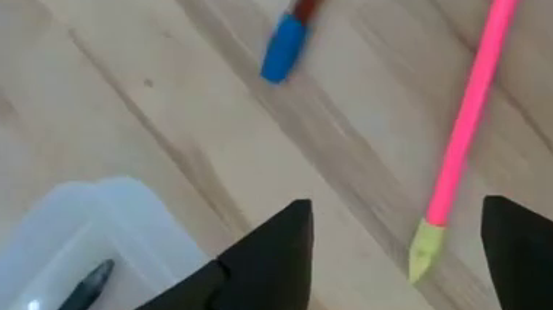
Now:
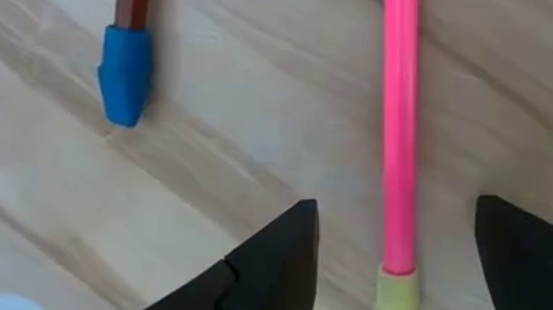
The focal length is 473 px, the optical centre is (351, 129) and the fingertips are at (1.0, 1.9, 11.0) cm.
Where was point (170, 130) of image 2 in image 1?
[299, 92]
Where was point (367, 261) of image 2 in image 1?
[413, 210]
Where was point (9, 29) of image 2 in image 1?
out of view
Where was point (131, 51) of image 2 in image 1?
[295, 34]
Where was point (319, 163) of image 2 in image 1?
[398, 140]
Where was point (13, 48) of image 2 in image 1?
[193, 2]
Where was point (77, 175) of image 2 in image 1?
[216, 105]
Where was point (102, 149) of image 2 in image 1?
[242, 93]
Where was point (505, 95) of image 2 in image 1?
[533, 129]
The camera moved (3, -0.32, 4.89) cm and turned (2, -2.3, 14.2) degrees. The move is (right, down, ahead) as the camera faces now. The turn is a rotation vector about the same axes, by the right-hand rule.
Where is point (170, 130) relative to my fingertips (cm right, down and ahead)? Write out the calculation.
Same point in image 1: (299, 92)
Lens distortion: small
Without the rotation = (299, 92) rotated by (-2, 2.3, -14.2) degrees = (313, 120)
Parallax in x = 313 - 170 = 143 px
Pixels from centre = 313 - 351 = -38 px
Depth = (focal length * move right - pixels from centre * move ahead) / parallax = (473 * 3 - (-38) * 4.89) / 143 = (1419 - (-185.82)) / 143 = 1604.82 / 143 = 11.2 cm
Right of the camera = (x - centre x) * depth / focal length = (170 - 351) * 11.2 / 473 = -4.3 cm
Down from the camera = (y - centre y) * depth / focal length = (130 - 129) * 11.2 / 473 = 0.0 cm
From the fingertips = (right, down, depth) - fingertips = (-4.3, 0.0, 11.2) - (1.0, 1.9, 11.0) = (-5.3, -1.9, 0.2) cm
Between the fingers? no
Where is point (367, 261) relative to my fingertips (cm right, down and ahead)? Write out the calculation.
Same point in image 1: (413, 210)
Lens distortion: small
Without the rotation = (413, 210) rotated by (-2, 2.3, -14.2) degrees = (453, 207)
Parallax in x = 453 - 367 = 86 px
Pixels from centre = 453 - 351 = 102 px
Depth = (focal length * move right - pixels from centre * move ahead) / parallax = (473 * 3 - 102 * 4.89) / 86 = (1419 - 498.78) / 86 = 920.22 / 86 = 10.7 cm
Right of the camera = (x - centre x) * depth / focal length = (367 - 351) * 10.7 / 473 = 0.4 cm
Down from the camera = (y - centre y) * depth / focal length = (261 - 129) * 10.7 / 473 = 3.0 cm
From the fingertips = (right, down, depth) - fingertips = (0.4, 3.0, 10.7) - (1.0, 1.9, 11.0) = (-0.6, 1.1, -0.3) cm
Between the fingers? yes
